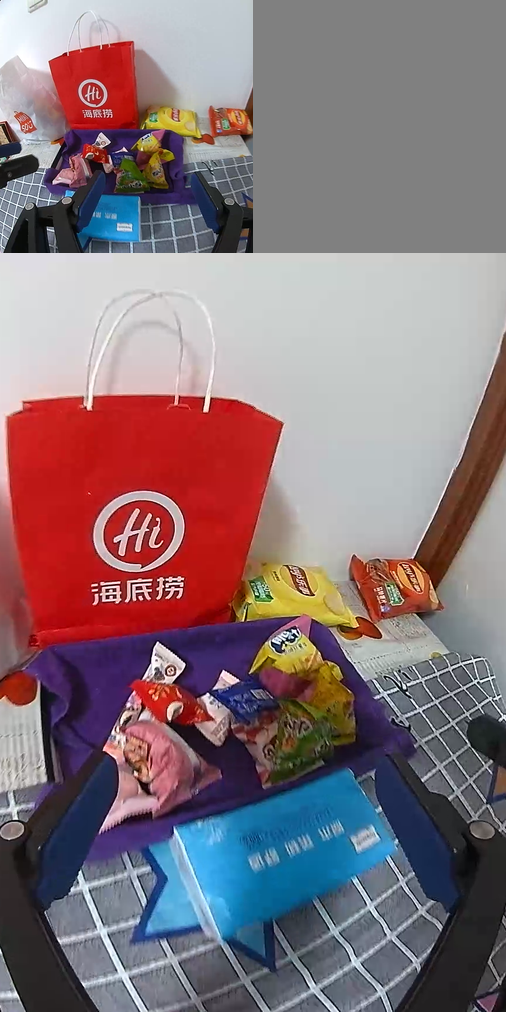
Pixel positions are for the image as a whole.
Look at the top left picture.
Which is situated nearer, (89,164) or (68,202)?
(68,202)

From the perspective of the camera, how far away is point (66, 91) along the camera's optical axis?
14.50 inches

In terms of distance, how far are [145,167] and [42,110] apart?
0.354 meters

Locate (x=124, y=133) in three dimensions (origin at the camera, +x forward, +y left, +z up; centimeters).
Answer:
(41.6, 0.5, -2.1)

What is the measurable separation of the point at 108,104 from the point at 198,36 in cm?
33.9

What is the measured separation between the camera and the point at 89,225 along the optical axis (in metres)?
0.193

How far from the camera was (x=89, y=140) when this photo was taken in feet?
1.430

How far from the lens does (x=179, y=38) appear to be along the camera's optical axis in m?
0.336

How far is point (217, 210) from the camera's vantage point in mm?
53

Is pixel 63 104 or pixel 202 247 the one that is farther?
pixel 63 104

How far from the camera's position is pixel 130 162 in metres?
0.279

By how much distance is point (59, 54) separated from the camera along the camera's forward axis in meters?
0.391

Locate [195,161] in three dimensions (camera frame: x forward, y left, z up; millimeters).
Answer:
(335, -185, -95)

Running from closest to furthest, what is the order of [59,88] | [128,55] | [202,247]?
[202,247] < [128,55] < [59,88]

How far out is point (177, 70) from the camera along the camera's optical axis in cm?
40.2

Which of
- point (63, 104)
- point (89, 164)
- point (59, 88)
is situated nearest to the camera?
point (89, 164)

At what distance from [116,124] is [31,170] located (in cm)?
31.0

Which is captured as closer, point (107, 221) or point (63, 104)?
point (107, 221)

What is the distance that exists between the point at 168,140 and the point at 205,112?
236mm

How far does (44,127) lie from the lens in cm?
41.1

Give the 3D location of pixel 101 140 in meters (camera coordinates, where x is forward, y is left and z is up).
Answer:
(0.388, 0.069, -0.038)

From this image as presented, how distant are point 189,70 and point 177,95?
3.83 inches

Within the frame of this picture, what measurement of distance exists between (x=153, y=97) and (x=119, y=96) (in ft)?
0.533
